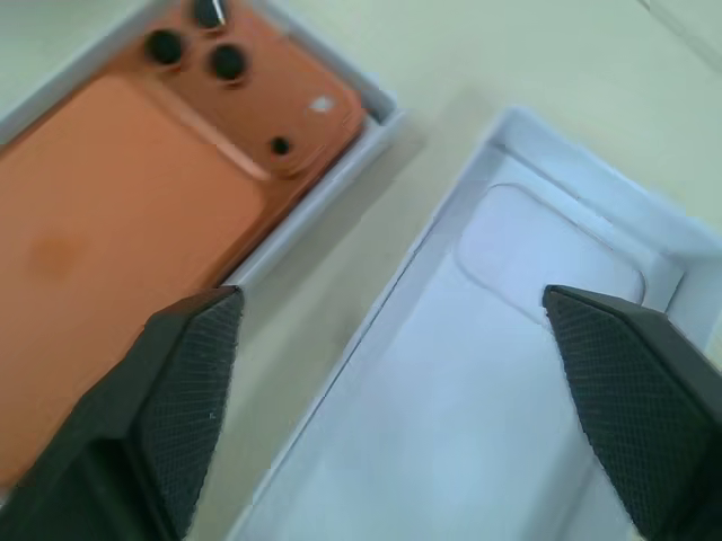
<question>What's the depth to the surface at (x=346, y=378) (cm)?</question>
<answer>It's 15.9 cm away.</answer>
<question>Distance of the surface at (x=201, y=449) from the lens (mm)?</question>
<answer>Close to 75 mm.</answer>
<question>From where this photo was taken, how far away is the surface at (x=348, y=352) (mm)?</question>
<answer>Looks like 162 mm.</answer>
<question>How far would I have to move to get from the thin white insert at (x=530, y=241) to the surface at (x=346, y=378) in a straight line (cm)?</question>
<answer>About 9.0 cm apart.</answer>
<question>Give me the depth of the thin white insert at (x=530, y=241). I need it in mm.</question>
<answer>It's roughly 177 mm from the lens.</answer>
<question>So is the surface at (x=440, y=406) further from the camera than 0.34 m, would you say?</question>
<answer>no</answer>
